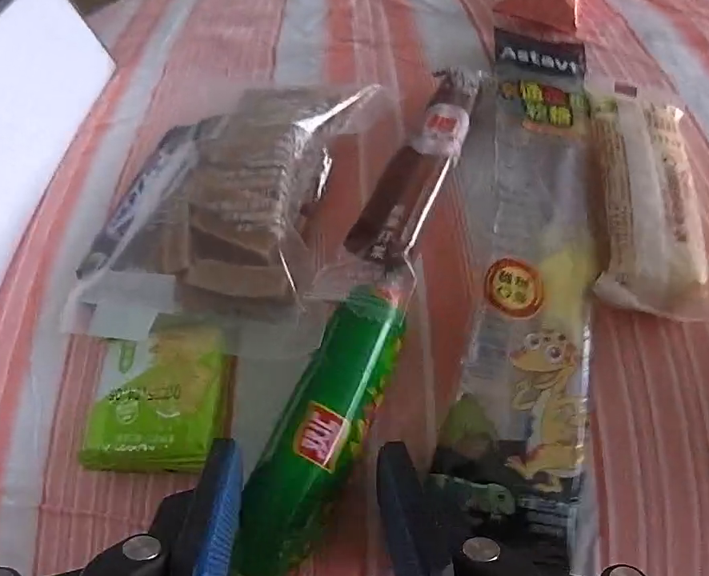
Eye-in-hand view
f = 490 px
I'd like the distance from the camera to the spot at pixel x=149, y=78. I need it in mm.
About 279 millimeters.
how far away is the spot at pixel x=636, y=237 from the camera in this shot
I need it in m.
About 0.123 meters.
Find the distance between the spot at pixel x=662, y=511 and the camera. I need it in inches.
About 3.9 inches.
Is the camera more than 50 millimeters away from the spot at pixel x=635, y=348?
Yes.
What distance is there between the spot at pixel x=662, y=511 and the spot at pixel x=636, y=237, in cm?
About 7.4 centimeters.
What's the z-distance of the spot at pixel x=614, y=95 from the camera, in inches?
About 6.3 inches.
